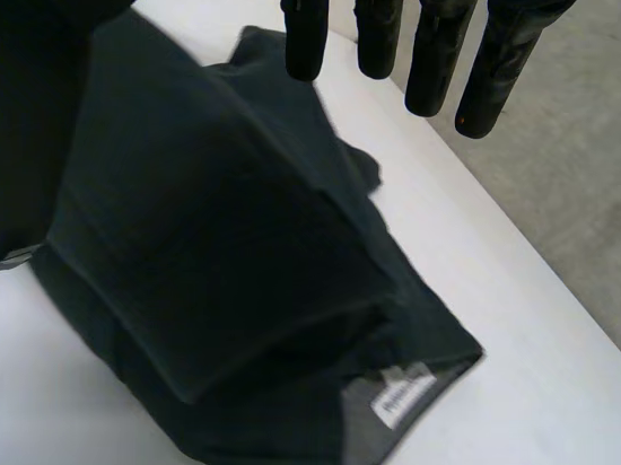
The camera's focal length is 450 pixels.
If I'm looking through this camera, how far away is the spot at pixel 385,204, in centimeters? 46.3 centimeters or so.
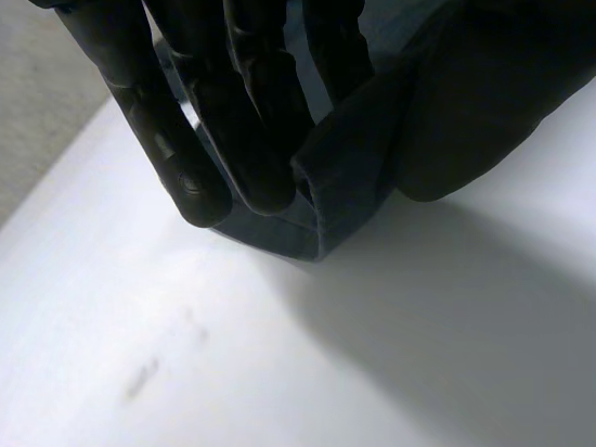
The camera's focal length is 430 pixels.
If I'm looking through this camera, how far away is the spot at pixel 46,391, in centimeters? 30.2 centimeters or so.
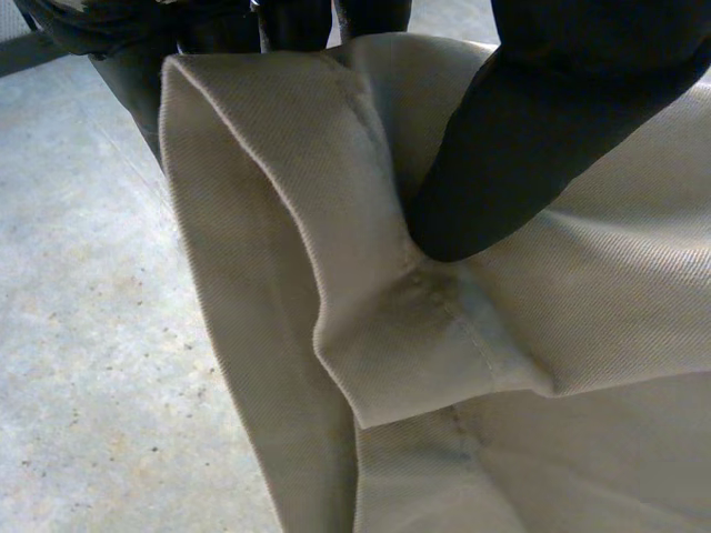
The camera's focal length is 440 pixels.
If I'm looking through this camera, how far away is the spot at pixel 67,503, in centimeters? 62.5 centimeters or so.
